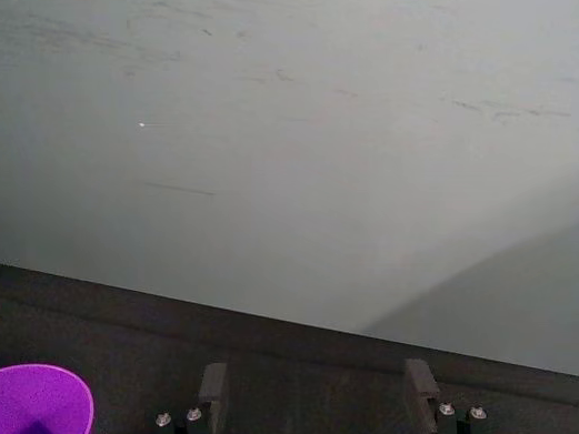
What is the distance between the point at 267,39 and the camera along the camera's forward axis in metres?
0.557

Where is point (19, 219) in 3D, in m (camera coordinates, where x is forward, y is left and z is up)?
(0.735, 0.459, -0.004)

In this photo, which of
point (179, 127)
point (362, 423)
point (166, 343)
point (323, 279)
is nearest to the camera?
point (362, 423)

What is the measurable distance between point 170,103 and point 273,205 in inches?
8.29

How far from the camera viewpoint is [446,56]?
0.545 meters

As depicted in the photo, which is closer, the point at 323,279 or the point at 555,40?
the point at 555,40

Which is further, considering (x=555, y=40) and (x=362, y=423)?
(x=555, y=40)

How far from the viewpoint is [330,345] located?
346 mm

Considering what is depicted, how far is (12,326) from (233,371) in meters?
0.167

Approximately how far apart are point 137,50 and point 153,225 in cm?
27.3

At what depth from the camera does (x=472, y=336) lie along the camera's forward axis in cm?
76.2

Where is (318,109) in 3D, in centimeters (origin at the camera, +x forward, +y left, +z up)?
(59.3, -3.9, 14.6)

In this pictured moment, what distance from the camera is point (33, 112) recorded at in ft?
2.093

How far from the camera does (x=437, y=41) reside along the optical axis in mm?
538

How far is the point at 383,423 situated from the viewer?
29.5 centimetres

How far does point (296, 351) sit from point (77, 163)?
50.8cm

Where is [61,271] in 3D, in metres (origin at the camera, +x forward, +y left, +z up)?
(0.784, 0.412, -0.098)

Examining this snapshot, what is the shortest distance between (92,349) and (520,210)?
1.924 ft

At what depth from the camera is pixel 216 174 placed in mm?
655

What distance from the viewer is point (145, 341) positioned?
326 mm

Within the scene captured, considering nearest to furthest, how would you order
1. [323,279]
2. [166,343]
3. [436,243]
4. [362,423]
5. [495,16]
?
[362,423] < [166,343] < [495,16] < [436,243] < [323,279]

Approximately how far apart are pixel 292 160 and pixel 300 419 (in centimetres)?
40.5

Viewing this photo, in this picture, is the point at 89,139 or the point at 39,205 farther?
the point at 39,205
